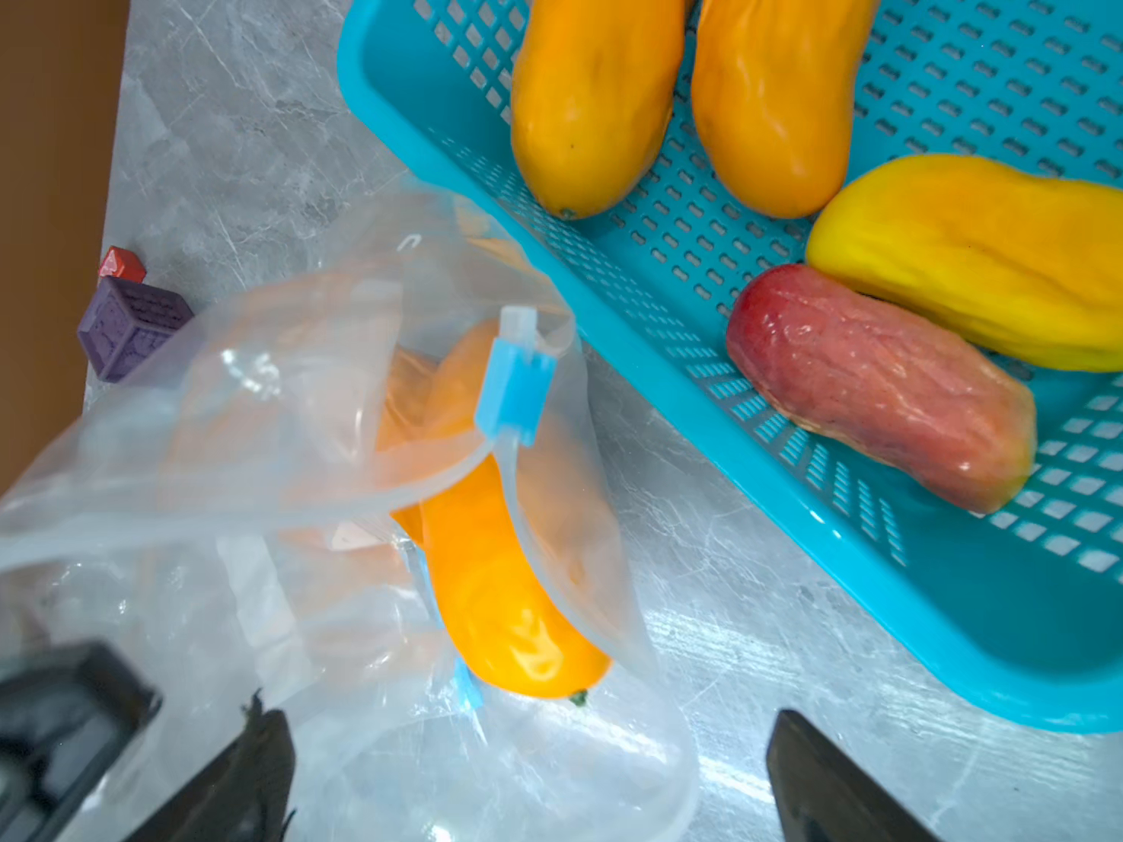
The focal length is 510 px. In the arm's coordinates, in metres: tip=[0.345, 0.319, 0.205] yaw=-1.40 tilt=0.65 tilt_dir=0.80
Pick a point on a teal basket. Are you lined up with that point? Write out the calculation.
Teal basket: pixel (1086, 607)
Where the gripper would land, going straight down: (680, 568)
Offset right in the image ~ 0.121 m
Offset up in the image ~ 0.012 m (measured in the arm's xy plane; from this camera angle, the point appears below the landing spot)
Image right, in the arm's axes = (cos(yaw), sin(yaw)) = (cos(-1.40), sin(-1.40)) = (0.170, -0.985)
Image up, in the arm's axes = (-sin(yaw), cos(yaw)) = (0.985, 0.170)
Move = offset right * image right + offset up * image up = 0.121 * (0.170, -0.985) + 0.012 * (0.985, 0.170) = (0.032, -0.117) m
Target = tip + move = (0.345, 0.319) + (0.032, -0.117) = (0.377, 0.202) m
Distance to move = sqrt(0.032**2 + (-0.117)**2) = 0.121 m
Lined up (within 0.02 m)? 0.121 >= 0.02, so no
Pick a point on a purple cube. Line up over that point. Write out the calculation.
Purple cube: pixel (137, 315)
Where the gripper would land, going straight down: (680, 568)
Offset right in the image ~ -0.375 m
Offset up in the image ~ 0.151 m
Image right, in the arm's axes = (cos(yaw), sin(yaw)) = (cos(-1.40), sin(-1.40)) = (0.170, -0.985)
Image up, in the arm's axes = (-sin(yaw), cos(yaw)) = (0.985, 0.170)
Move = offset right * image right + offset up * image up = -0.375 * (0.170, -0.985) + 0.151 * (0.985, 0.170) = (0.085, 0.395) m
Target = tip + move = (0.345, 0.319) + (0.085, 0.395) = (0.430, 0.714) m
Distance to move = sqrt(0.085**2 + 0.395**2) = 0.404 m
Lined up before moving (within 0.02 m)? 0.404 >= 0.02, so no
